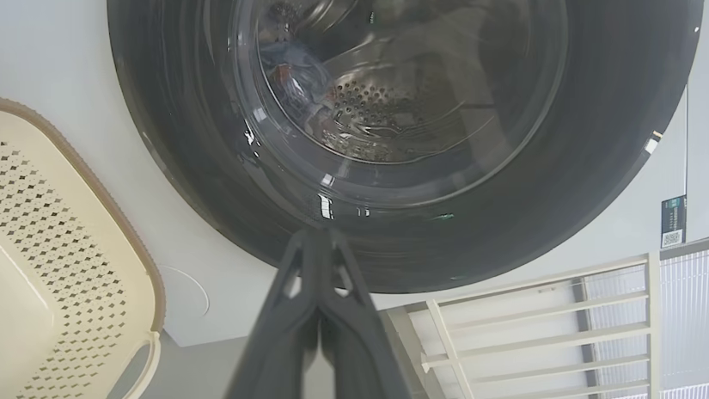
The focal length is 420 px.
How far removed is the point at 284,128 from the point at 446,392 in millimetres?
1933

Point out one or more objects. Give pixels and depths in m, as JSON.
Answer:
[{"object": "white railing", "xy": [537, 346], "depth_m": 1.818}]

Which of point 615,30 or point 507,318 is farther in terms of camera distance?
point 507,318

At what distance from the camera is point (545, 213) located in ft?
1.364

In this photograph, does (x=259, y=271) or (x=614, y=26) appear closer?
(x=614, y=26)

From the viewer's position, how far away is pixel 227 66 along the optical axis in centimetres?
38.4

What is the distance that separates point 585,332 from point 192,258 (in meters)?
1.756

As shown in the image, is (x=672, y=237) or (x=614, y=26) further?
(x=672, y=237)

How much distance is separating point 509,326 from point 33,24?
73.30 inches

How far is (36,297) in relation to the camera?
470mm

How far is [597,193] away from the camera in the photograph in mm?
395

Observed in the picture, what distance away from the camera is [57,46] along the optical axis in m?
0.389

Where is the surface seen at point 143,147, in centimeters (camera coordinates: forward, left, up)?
(44.4, 23.0, 5.6)

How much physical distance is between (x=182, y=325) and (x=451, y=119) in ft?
1.561

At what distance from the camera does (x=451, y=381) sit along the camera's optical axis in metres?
1.968

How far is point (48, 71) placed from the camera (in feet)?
1.323

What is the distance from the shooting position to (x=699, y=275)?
1.554m

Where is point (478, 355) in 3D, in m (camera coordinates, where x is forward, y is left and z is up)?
(1.875, -0.549, -0.692)
